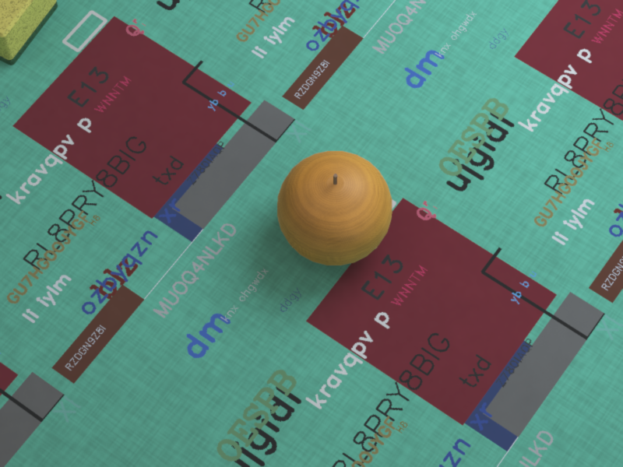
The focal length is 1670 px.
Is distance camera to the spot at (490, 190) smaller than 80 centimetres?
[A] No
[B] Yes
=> A
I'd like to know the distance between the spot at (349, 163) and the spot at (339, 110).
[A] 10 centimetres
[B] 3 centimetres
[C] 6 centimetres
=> A
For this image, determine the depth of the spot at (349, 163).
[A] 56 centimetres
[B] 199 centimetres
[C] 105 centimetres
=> C
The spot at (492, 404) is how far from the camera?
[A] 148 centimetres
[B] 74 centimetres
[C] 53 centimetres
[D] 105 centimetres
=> D
